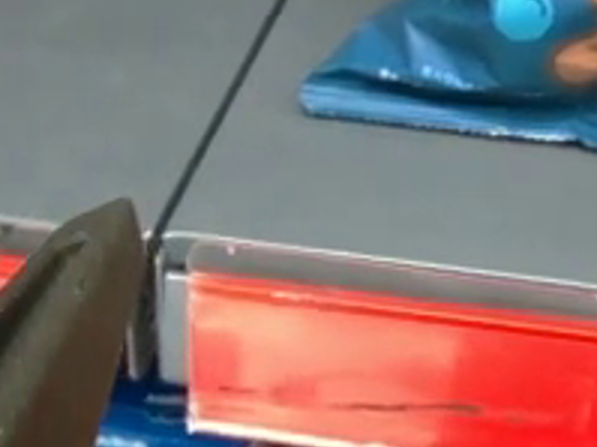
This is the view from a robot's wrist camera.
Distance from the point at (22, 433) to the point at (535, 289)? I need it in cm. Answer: about 16 cm
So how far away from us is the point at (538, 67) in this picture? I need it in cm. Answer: about 26 cm
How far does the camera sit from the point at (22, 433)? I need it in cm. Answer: about 9 cm
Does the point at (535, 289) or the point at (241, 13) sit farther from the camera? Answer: the point at (241, 13)
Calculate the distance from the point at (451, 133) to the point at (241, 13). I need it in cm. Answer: about 9 cm
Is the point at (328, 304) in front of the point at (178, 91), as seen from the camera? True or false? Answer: true
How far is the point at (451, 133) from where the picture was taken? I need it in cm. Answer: about 27 cm
